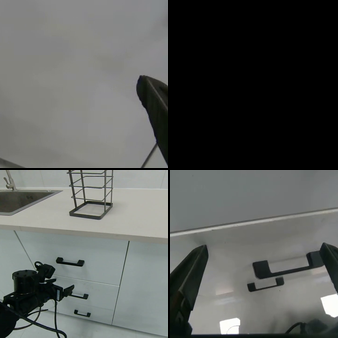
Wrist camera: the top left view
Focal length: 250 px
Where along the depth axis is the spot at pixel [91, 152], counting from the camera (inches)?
20.1
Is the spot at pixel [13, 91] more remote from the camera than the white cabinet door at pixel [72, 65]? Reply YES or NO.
YES
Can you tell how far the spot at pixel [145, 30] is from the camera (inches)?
12.4
